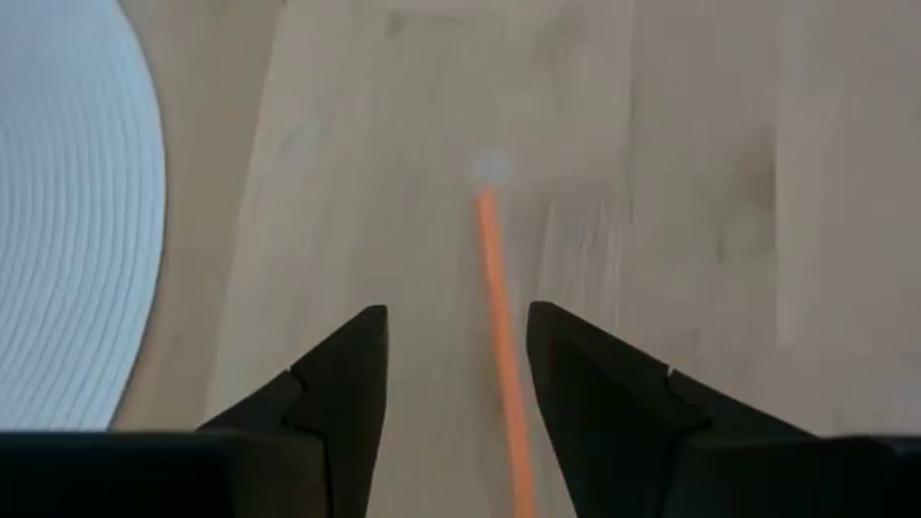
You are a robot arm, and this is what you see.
Quick check: fingertips to the straw at (497, 320), along the approach axis, how far? Reply in plain English.
Answer: Looks like 5.8 cm.
Camera view: the straw at (497, 320) left or right of the gripper? Reply in plain English.
Answer: Easy: right.
